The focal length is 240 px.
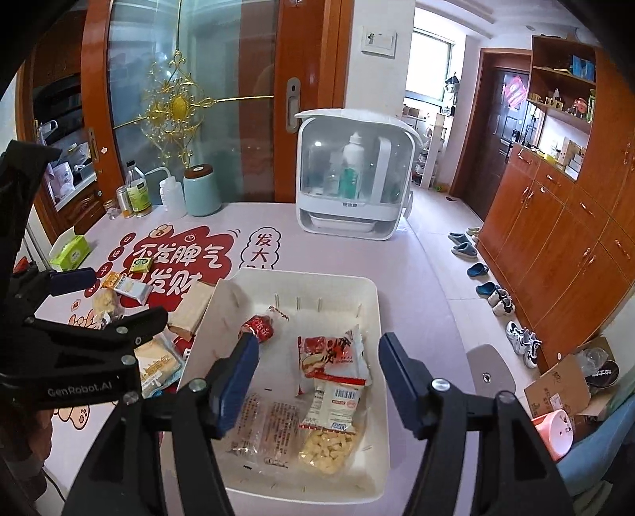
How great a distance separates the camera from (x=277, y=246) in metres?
0.544

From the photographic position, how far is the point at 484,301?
1.399 meters

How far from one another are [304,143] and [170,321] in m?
0.421

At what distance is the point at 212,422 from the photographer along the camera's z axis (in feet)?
0.206

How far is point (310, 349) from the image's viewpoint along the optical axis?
0.336 meters

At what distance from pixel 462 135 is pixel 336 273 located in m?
2.914

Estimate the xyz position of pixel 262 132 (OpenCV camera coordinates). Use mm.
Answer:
(-155, -394, 585)

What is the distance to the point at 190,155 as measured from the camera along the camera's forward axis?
1.999 ft

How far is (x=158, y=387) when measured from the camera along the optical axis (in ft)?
0.873

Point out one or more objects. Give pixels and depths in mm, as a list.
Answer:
- small red pack (260, 328): 351 mm
- white dispenser cabinet (353, 175): 497 mm
- red-and-white pack (333, 353): 307 mm
- white bin (375, 302): 342 mm
- LIPO pack (333, 401): 264 mm

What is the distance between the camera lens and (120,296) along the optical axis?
1.299 feet

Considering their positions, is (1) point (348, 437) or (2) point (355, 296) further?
(2) point (355, 296)

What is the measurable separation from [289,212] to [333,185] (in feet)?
0.608

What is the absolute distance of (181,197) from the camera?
598 millimetres

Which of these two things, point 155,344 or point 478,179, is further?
point 478,179

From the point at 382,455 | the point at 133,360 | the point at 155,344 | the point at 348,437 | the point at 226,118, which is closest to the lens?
the point at 133,360

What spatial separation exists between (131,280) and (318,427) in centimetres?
45.1

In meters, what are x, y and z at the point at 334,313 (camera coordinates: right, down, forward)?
(0.028, 0.069, 0.411)
